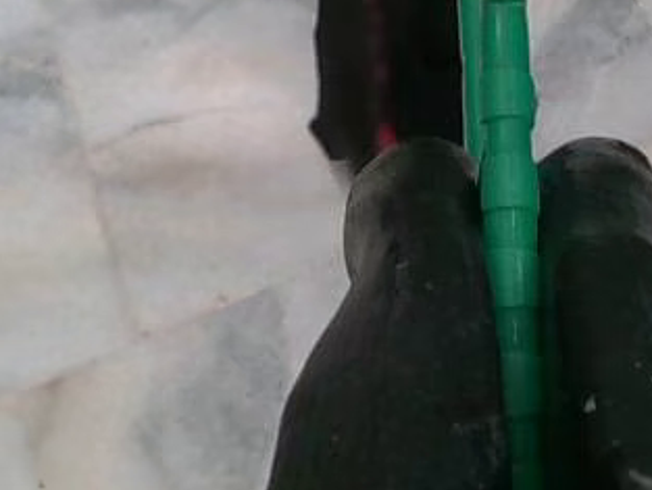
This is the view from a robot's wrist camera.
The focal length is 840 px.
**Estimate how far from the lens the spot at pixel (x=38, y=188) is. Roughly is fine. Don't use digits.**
eighty-four centimetres

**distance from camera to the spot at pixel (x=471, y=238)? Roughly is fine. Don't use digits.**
eight centimetres

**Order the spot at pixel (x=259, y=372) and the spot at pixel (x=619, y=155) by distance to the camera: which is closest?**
the spot at pixel (x=619, y=155)

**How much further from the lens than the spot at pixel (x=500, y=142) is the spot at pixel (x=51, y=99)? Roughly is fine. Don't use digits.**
seventy-nine centimetres

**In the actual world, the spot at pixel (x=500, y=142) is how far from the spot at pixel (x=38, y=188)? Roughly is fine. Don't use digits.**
eighty-two centimetres

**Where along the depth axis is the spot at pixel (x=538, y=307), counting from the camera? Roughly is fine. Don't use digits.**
seven centimetres

